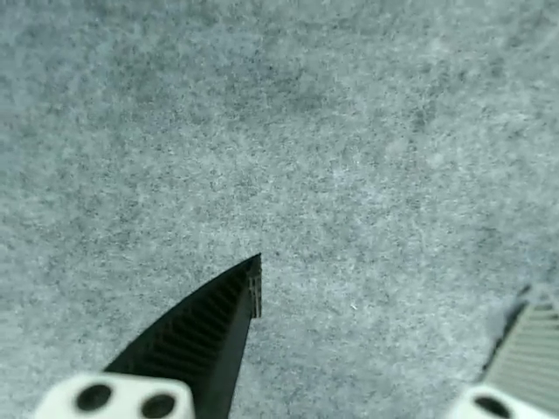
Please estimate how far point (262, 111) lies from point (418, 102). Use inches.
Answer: 2.3 inches
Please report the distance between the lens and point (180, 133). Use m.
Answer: 0.153 meters
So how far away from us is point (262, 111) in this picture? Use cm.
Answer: 14.9 centimeters
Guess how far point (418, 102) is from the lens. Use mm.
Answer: 145 millimeters
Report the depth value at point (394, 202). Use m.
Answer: 0.161 meters
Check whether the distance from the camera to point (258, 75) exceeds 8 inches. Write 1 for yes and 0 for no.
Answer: 0
